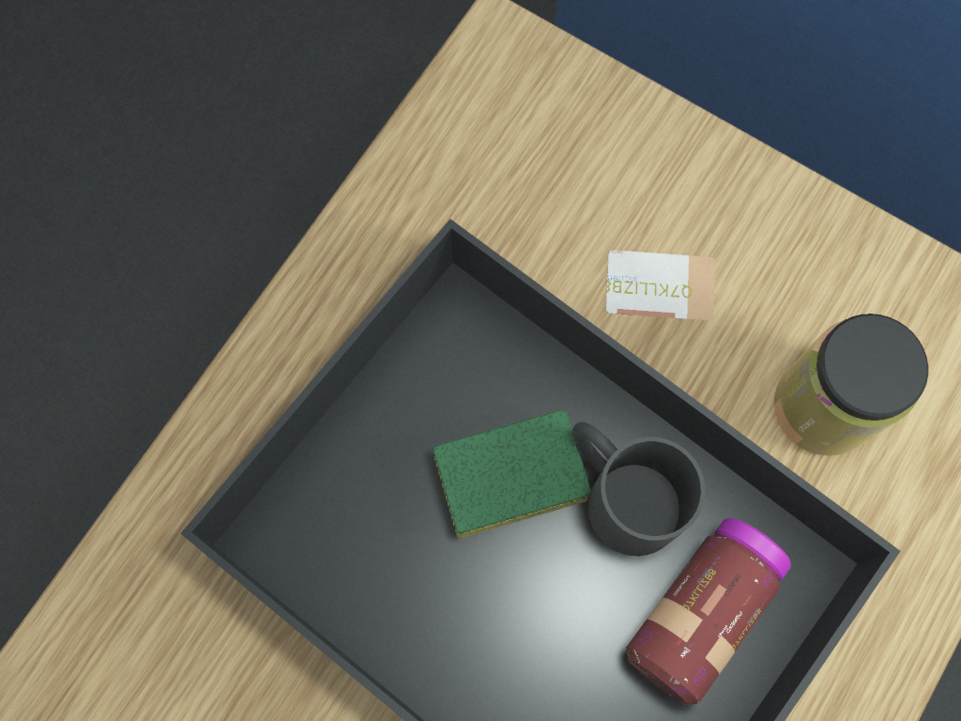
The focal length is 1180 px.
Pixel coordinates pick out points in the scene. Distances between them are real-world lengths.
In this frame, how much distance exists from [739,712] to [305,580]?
0.33 m

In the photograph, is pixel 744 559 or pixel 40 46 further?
pixel 40 46

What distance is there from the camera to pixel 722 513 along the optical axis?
2.943ft

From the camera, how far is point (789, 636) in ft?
2.86

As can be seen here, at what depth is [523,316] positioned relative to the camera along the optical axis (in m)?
0.94

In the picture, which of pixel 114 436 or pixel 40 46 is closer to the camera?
pixel 114 436

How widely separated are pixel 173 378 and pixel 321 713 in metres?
0.85

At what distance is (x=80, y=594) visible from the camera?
88.0 centimetres

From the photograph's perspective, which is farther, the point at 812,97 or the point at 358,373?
the point at 812,97

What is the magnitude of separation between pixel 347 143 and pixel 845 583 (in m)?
1.07

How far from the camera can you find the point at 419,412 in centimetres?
91.7

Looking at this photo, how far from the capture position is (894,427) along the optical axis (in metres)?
0.92

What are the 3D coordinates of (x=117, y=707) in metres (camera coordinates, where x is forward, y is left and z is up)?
(0.858, 0.264, -0.252)

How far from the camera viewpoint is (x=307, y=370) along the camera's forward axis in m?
0.93

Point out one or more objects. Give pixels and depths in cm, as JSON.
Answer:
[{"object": "card", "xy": [661, 285], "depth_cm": 94.9}, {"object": "mug", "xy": [640, 491], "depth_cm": 89.6}]

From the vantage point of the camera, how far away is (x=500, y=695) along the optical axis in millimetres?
859

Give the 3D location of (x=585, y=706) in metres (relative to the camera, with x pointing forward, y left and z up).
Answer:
(0.858, -0.076, -0.251)

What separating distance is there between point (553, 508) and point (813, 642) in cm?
20.8
